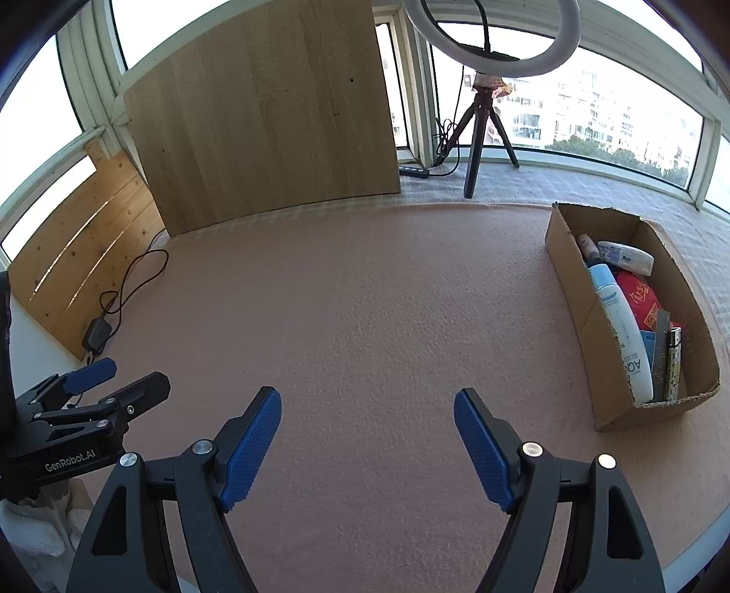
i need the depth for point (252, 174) 17.3 in
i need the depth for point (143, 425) 10.0 in
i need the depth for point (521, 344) 9.5 in
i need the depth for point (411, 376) 9.7 in
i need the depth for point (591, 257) 9.5 in
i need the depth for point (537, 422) 7.7 in
